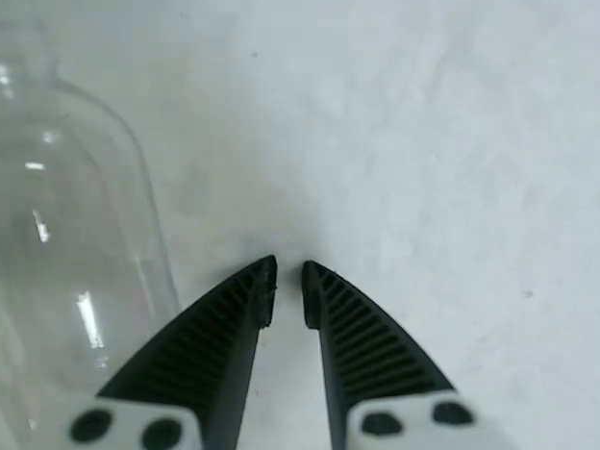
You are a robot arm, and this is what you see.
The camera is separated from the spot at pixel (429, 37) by 0.128 m.
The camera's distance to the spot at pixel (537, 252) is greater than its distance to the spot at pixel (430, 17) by 0.029 m.
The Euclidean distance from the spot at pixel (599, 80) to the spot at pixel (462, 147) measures 0.048 m.
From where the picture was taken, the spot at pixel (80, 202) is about 0.130 m away.
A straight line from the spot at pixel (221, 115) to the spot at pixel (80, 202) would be 0.050 m long.
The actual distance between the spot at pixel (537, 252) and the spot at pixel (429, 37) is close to 0.084 m.
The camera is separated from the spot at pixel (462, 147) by 0.140 m.
